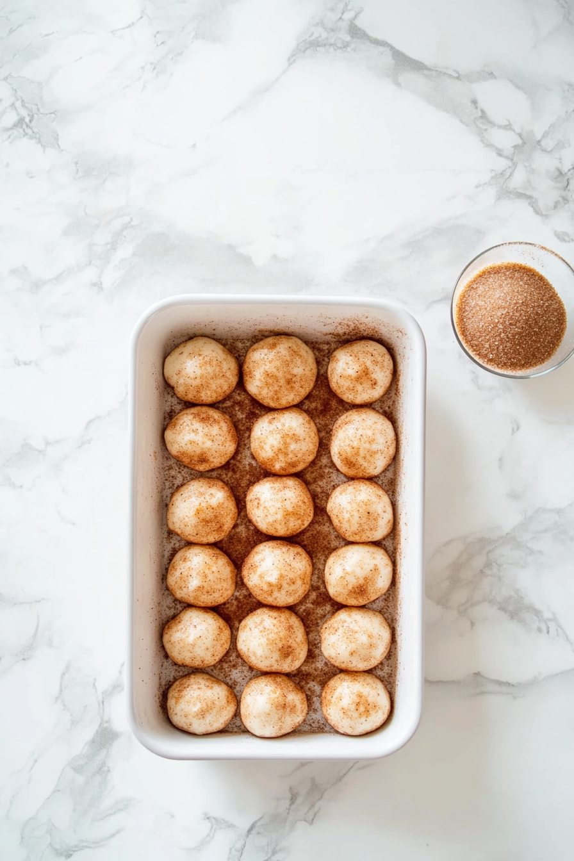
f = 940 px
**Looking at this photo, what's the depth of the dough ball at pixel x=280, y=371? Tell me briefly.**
Maybe 0.662 m.

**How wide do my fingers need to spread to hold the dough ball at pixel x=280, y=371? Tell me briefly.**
About 0.051 m across.

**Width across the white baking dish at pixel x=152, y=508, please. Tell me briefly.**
Around 0.199 m, I'd say.

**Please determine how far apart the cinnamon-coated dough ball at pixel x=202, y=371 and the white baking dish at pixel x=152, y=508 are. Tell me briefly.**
It's about 0.103 m.

